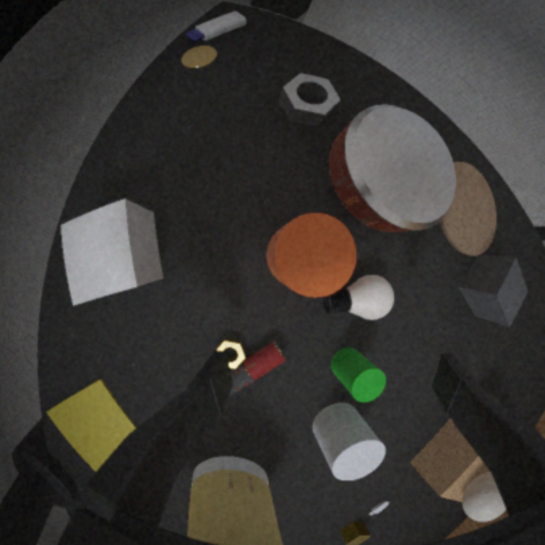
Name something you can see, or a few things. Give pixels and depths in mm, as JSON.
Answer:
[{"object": "block", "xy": [111, 251], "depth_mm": 102}, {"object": "cylinder", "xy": [358, 374], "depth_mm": 127}, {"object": "bulb", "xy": [362, 298], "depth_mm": 136}, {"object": "can", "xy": [393, 170], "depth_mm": 122}, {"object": "nut", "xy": [236, 344], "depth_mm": 145}, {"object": "battery", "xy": [256, 366], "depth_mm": 142}]

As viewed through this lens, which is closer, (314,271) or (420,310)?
(314,271)

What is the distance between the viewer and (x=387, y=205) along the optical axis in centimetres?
12.3

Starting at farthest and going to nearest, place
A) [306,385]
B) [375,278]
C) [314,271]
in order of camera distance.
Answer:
[306,385] → [375,278] → [314,271]

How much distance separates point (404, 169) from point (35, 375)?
5.259ft

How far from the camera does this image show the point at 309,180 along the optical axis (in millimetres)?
152

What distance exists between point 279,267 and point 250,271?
0.041m

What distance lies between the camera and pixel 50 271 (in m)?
0.133

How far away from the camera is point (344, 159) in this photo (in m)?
0.124

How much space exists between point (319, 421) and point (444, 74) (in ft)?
2.053

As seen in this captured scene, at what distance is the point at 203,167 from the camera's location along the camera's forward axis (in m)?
0.144

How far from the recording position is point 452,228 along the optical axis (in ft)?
0.536

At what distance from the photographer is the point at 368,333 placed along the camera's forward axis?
16.4 centimetres

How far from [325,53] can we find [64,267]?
0.247m

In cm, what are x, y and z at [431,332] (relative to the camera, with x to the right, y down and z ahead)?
(13.0, 4.6, 17.2)

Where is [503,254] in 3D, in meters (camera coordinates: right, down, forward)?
(0.236, -0.032, 0.179)

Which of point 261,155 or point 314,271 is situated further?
point 261,155

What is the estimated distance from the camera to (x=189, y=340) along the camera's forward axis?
15.0cm
